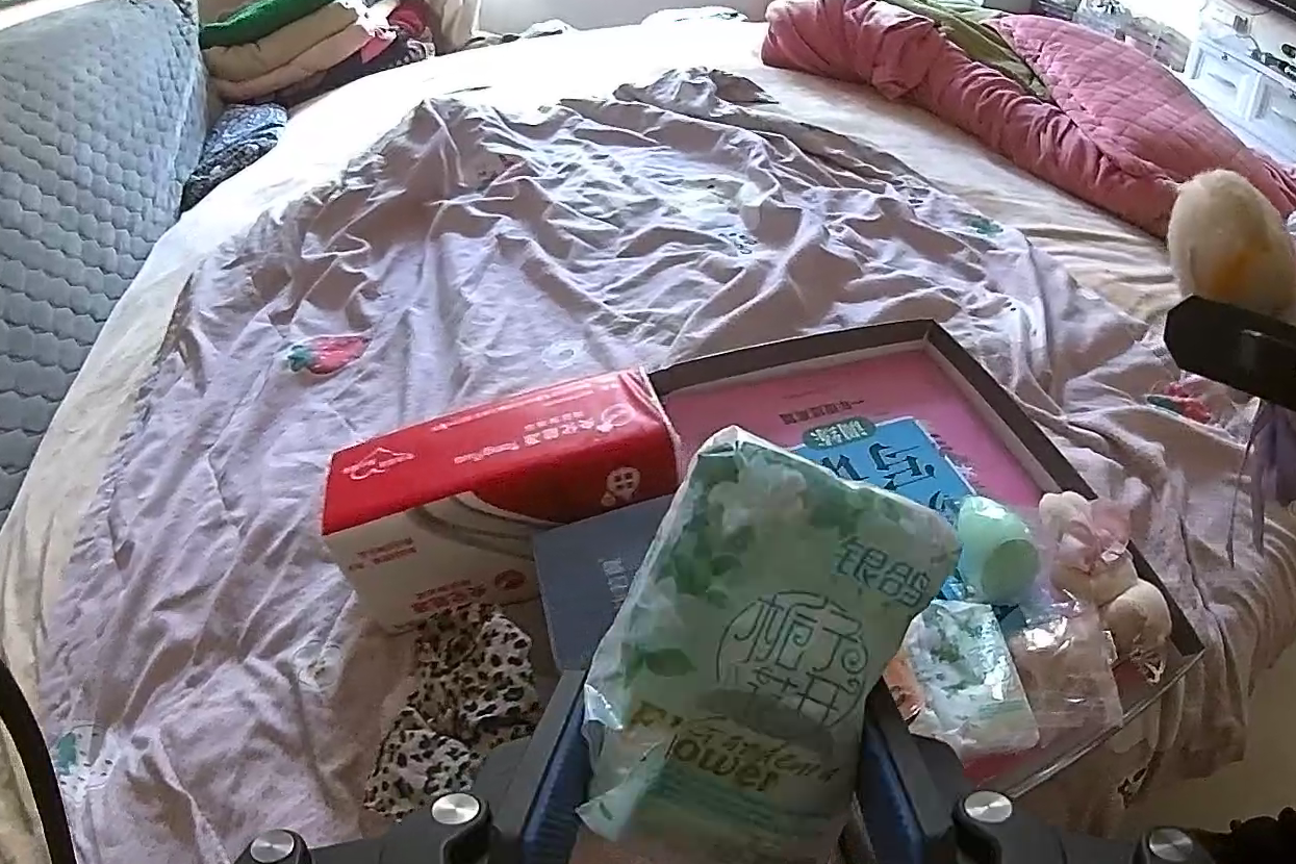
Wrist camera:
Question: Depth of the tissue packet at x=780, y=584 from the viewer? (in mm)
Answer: Estimated at 103 mm.

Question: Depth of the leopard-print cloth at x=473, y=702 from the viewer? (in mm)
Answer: Estimated at 244 mm.

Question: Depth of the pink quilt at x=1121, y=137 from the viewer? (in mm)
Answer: Estimated at 658 mm.

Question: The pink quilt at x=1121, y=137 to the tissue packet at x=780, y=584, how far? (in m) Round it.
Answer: Roughly 0.96 m in a straight line.

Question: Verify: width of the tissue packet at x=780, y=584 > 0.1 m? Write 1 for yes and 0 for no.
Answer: 0

